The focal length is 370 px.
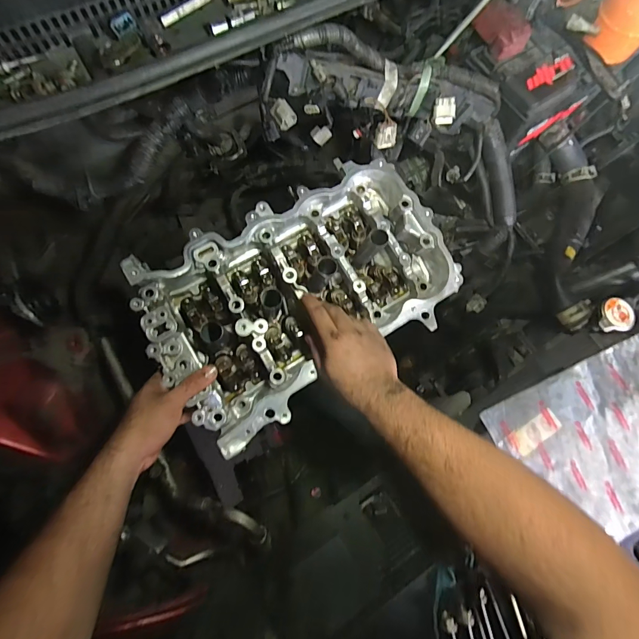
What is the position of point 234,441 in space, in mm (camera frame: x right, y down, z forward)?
(-103, 143, 453)

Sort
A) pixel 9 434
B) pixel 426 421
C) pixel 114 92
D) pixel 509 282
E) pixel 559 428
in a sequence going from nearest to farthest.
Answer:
pixel 114 92 → pixel 426 421 → pixel 559 428 → pixel 9 434 → pixel 509 282

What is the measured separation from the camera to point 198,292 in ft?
1.753

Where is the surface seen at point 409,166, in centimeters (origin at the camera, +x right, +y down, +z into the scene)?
(19.6, -33.7, 78.5)

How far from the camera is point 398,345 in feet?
4.622

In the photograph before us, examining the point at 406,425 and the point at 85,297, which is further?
the point at 85,297

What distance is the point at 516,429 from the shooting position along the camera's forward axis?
0.444 meters

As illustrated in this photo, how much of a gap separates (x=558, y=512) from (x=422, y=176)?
0.690 metres

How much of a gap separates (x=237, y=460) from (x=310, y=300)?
710mm

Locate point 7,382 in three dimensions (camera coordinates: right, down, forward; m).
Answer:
(-0.431, 0.084, 0.511)

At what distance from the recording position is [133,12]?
329mm

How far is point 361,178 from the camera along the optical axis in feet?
1.715

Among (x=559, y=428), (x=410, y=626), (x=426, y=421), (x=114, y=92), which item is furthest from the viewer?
(x=559, y=428)

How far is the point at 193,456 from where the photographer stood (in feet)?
2.312

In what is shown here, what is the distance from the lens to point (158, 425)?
1.324 feet

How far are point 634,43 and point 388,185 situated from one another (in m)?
0.348

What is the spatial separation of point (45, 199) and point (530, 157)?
0.873 metres

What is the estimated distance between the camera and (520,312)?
0.788 m

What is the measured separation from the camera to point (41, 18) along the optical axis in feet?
1.003

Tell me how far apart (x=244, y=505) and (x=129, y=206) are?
0.710 m

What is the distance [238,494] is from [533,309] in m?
0.805

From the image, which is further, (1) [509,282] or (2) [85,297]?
(1) [509,282]
